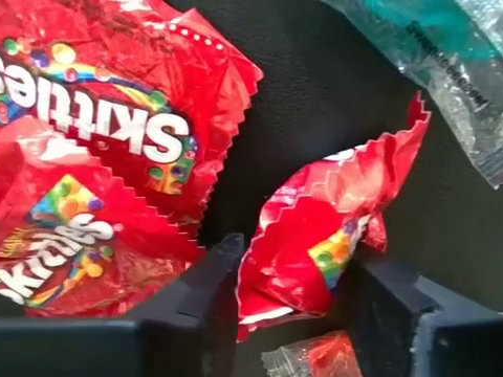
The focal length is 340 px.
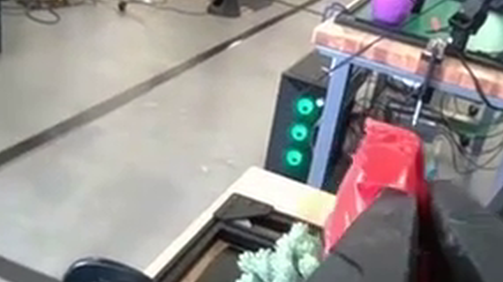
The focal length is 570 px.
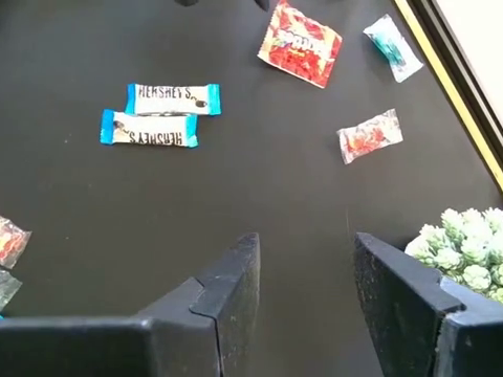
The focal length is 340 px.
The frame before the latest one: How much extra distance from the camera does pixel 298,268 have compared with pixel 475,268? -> Just about 44.4 cm.
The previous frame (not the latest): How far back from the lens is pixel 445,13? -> About 191.9 cm.
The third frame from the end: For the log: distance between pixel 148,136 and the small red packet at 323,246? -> That's roughly 5.2 cm.
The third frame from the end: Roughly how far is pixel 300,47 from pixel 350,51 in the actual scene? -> The distance is about 1.3 cm.
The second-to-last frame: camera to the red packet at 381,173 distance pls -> 10.0 cm, roughly.
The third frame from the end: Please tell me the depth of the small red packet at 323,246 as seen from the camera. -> About 7.7 cm.
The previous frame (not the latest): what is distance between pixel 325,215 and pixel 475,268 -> Approximately 75.3 cm.
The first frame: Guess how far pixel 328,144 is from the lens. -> It's roughly 9.5 cm from the lens.
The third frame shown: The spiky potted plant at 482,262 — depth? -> 27.8 cm from the camera.
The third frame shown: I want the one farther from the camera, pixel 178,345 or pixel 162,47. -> Pixel 162,47 is the farther one.
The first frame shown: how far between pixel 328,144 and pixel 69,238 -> I get 7.6 cm.
